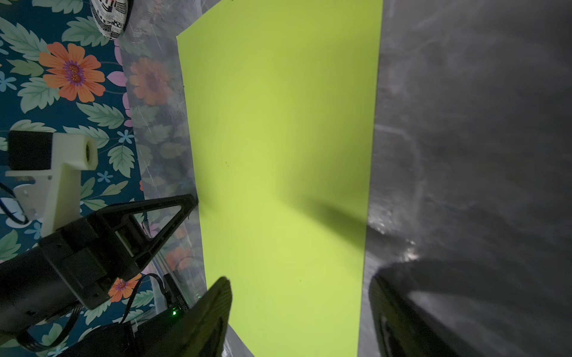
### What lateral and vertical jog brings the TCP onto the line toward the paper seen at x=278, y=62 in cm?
left by 1.0, up by 9.0

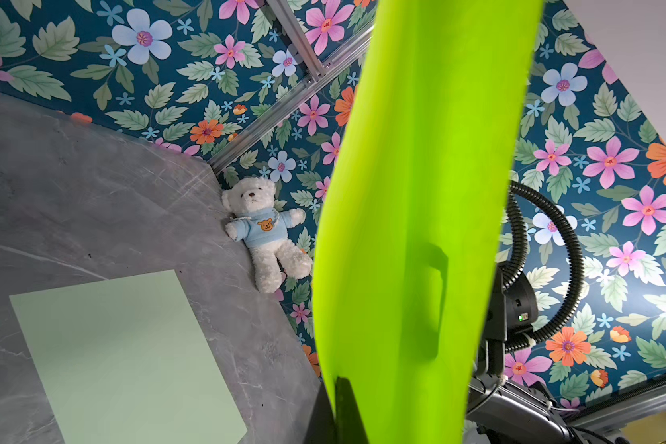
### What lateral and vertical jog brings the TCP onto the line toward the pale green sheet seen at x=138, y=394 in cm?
left by 26.9, down by 24.5

